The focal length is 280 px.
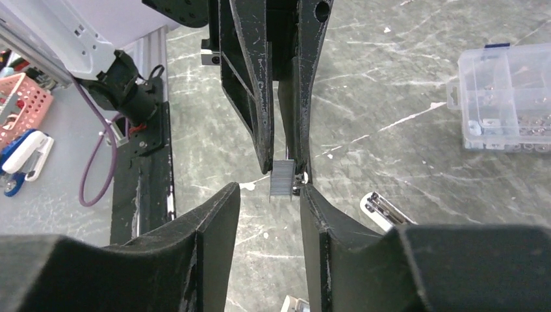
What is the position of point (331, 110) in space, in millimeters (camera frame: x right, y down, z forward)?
(80, -69, 444)

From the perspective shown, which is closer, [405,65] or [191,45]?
[405,65]

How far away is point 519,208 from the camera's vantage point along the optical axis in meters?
0.30

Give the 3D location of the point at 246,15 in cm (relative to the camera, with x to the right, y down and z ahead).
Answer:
(-1.6, -6.6, 13.2)

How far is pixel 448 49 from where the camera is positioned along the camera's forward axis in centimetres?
43.0

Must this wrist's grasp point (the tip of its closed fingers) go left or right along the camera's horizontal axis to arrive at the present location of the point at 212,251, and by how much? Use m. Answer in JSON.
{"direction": "left", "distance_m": 0.018}

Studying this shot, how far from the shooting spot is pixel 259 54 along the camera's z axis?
0.444ft

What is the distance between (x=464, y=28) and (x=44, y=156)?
85.0 cm

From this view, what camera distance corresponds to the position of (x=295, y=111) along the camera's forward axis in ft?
0.47

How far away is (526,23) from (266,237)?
0.49m

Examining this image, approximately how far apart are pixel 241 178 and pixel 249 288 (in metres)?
0.16

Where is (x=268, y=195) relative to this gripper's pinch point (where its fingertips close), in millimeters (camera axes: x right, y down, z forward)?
(-12, 41, 259)

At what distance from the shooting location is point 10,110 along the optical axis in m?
0.63

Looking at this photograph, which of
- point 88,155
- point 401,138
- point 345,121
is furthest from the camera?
point 88,155

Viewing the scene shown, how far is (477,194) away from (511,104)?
10.9 cm

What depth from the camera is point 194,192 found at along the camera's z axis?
45.2cm

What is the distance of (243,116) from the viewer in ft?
0.57

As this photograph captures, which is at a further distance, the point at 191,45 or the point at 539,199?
the point at 191,45

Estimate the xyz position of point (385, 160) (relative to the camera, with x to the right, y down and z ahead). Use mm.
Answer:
(141, 8, 377)

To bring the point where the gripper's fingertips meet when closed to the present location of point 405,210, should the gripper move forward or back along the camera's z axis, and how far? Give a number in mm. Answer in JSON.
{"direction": "forward", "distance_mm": 191}

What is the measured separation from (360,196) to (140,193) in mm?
362

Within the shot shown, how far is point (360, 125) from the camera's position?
415mm

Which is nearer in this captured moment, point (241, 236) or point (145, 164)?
point (241, 236)

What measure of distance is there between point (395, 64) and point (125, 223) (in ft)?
1.66

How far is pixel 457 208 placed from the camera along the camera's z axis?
0.32m

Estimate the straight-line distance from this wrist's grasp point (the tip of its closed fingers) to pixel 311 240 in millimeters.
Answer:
46

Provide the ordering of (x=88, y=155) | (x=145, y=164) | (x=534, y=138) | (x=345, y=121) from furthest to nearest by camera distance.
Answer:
(x=88, y=155) > (x=145, y=164) > (x=345, y=121) > (x=534, y=138)
